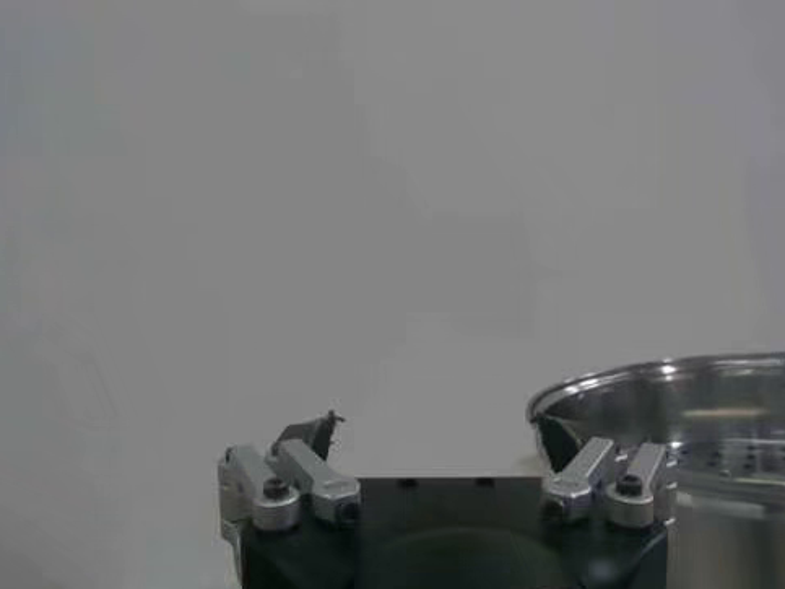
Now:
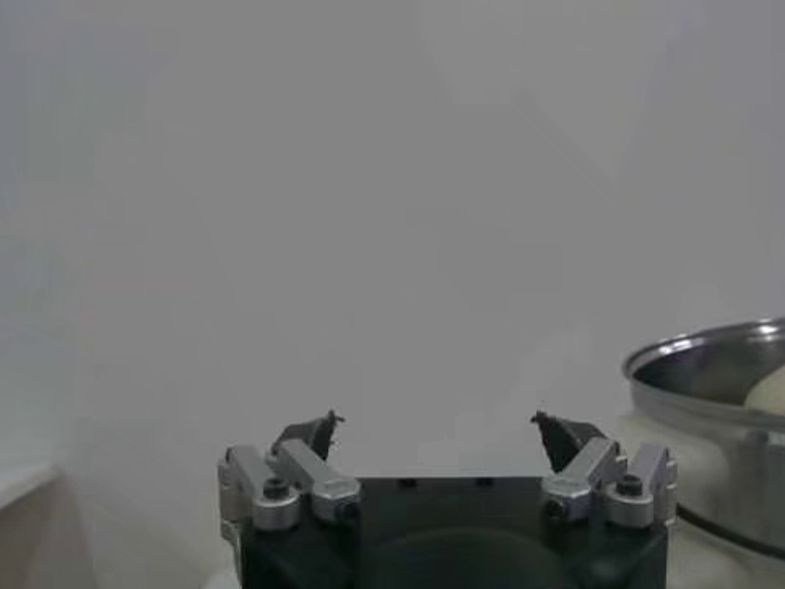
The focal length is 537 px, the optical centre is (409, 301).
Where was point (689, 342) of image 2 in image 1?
[596, 381]
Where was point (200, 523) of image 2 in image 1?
[95, 561]
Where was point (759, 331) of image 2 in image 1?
[661, 370]
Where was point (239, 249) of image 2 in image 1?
[148, 268]
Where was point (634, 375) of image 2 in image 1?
[536, 414]
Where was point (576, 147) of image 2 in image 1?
[499, 178]
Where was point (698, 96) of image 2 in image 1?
[616, 136]
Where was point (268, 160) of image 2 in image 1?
[183, 176]
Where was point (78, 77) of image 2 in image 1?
out of view
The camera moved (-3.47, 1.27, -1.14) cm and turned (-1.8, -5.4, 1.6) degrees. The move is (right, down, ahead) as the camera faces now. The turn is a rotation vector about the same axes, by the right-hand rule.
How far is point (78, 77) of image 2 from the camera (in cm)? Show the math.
Same point in image 1: out of view, so can't triangulate
Depth ≈ 58.5 cm
